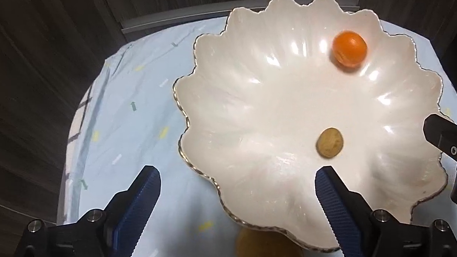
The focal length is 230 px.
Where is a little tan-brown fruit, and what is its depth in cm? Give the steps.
Location: (330, 143)
Edges: (318, 154), (340, 132)
Span in the image = sqrt((340 - 318)^2 + (154 - 132)^2) = 31 px
Actual span ≈ 3.0 cm
Distance = focal length * actual span / span in the image = 230 * 3.0 / 31 = 22.3 cm
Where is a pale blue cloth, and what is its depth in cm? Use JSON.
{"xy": [135, 115], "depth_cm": 26.3}
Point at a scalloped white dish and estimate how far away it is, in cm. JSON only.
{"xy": [278, 96], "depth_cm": 26.2}
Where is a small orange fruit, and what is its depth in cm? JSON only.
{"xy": [350, 49], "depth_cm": 23.9}
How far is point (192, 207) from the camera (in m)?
0.20
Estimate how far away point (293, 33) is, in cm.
27.4
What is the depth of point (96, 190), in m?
0.21
